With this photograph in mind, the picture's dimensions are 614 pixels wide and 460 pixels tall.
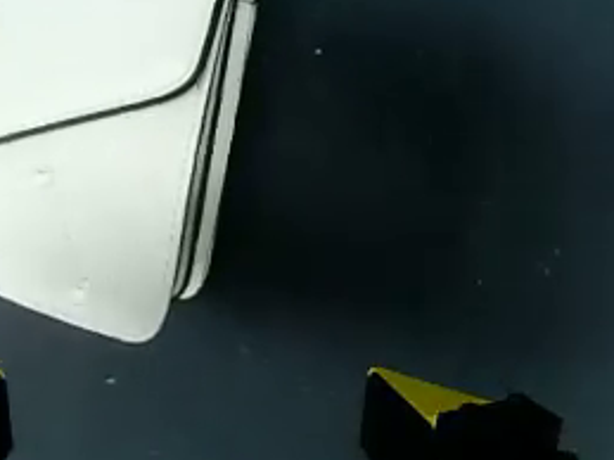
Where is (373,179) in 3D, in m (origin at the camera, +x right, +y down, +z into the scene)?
(0.026, -0.019, 0.193)

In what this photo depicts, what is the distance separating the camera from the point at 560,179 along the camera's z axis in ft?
0.62

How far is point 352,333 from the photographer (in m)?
0.20

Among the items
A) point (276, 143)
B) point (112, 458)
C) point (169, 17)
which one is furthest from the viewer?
point (112, 458)

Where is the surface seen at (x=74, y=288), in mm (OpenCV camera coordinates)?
(-75, 20, 150)

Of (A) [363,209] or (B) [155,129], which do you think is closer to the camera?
(B) [155,129]

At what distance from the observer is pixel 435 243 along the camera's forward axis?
19.6cm

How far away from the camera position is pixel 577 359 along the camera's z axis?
0.20 metres

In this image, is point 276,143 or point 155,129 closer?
point 155,129

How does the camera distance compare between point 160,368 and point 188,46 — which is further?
point 160,368

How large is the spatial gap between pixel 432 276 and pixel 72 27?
0.16m

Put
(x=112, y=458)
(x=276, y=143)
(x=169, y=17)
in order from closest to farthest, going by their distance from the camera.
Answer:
(x=169, y=17) → (x=276, y=143) → (x=112, y=458)

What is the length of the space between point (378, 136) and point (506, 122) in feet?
0.18

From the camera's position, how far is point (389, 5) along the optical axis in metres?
0.18

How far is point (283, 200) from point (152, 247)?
0.208 ft

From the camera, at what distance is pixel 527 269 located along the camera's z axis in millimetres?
195

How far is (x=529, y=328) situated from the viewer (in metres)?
0.20

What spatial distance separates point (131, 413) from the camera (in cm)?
21.5

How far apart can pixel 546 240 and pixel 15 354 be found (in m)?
0.25

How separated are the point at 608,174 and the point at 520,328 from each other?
0.07m

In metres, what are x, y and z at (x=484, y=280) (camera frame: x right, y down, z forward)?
(0.074, 0.021, 0.197)

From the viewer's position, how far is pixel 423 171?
0.19 m

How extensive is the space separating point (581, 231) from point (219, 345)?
0.16 m
